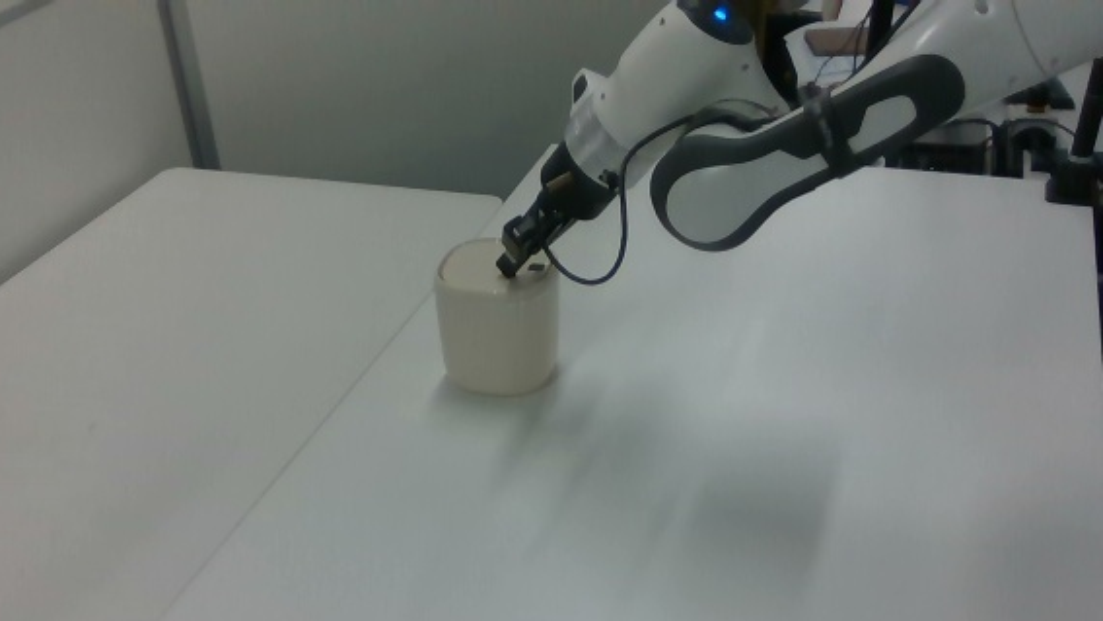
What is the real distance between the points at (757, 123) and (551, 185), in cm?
21.4
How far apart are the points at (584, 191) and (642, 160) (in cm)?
6.7
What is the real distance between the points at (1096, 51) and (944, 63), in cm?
11.1
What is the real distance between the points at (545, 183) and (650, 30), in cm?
18.4
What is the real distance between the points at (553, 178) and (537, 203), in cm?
3.2
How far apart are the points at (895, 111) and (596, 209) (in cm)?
32.0
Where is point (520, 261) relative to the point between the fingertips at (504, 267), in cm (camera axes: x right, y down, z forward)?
1.6, -0.2, -2.6
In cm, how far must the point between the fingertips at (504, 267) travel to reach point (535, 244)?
6.9
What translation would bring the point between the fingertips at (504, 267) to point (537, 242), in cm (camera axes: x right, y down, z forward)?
3.2, -1.5, -6.4
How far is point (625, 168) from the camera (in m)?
1.092
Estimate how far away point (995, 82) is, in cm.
89.7
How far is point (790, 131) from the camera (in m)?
0.935
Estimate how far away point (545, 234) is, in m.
1.194
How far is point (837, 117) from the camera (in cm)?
91.8
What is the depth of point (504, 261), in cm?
124.7
